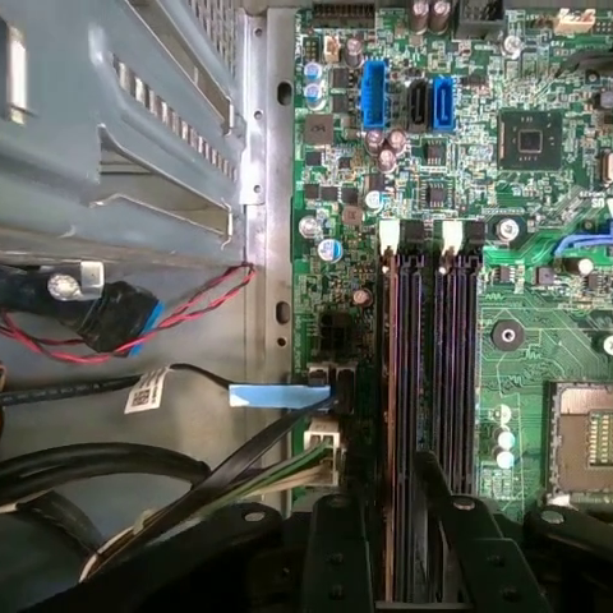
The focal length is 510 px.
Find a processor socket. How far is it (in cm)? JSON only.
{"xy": [611, 442], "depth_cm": 19.0}
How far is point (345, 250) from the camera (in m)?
0.19
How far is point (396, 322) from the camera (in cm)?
18.2
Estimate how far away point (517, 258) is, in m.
0.19
